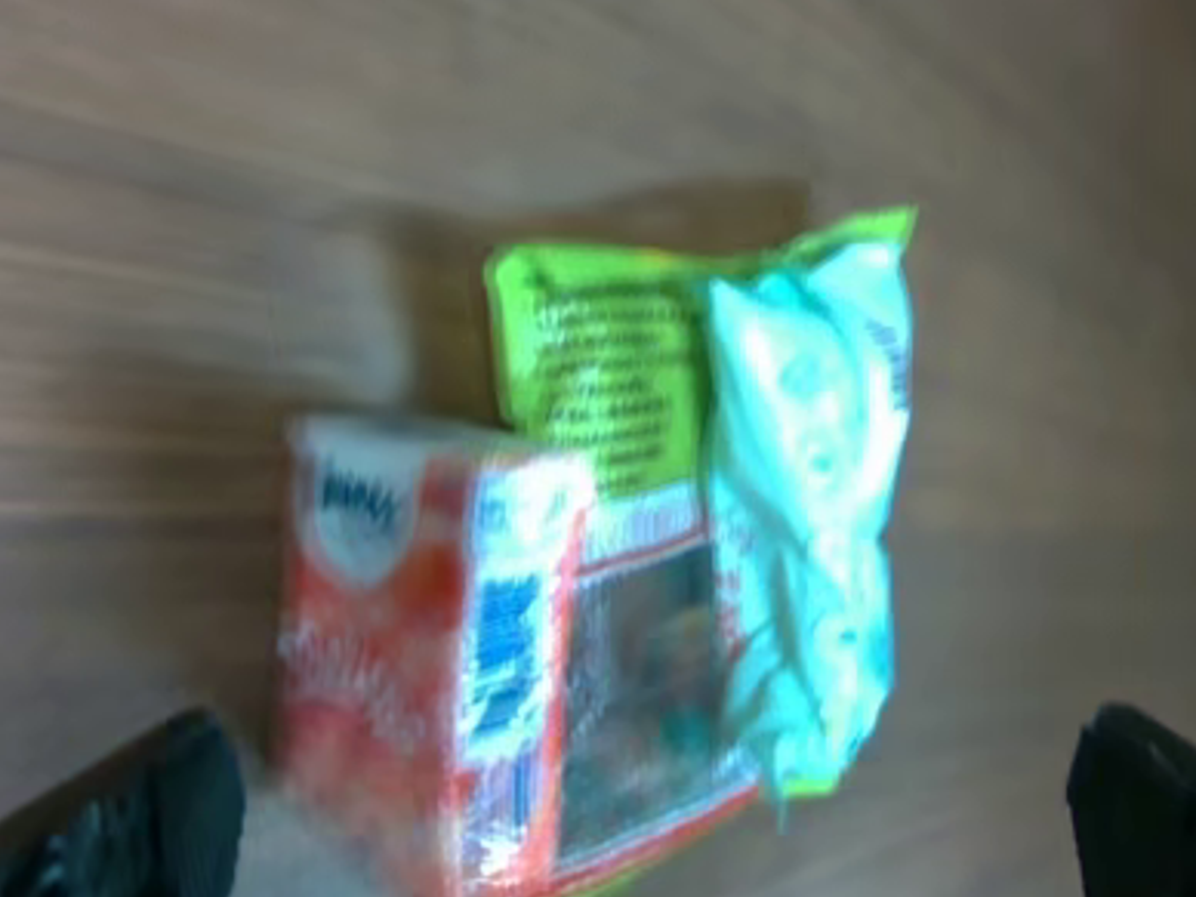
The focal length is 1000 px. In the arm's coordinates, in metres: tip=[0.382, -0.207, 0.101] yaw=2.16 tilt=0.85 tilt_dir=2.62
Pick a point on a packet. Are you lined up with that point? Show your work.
Packet: pixel (436, 510)
Where the gripper would land if lowered straight down: (200, 546)
Gap right in the picture ≈ 0.017 m
Gap up in the picture ≈ 0.013 m
Picture right, in the arm's axes = (cos(yaw), sin(yaw)) = (cos(2.16), sin(2.16)) = (-0.556, 0.831)
Picture up, in the arm's axes = (-sin(yaw), cos(yaw)) = (-0.831, -0.556)
Move = gap right * picture right + gap up * picture up = 0.017 * (-0.556, 0.831) + 0.013 * (-0.831, -0.556) = (-0.020, 0.007) m
Goal = tip + move = (0.382, -0.207) + (-0.020, 0.007) = (0.362, -0.200) m
Distance to move = sqrt((-0.020)^2 + 0.007^2) = 0.021 m
Lined up (within 0.02 m)? 0.021 >= 0.02, so no
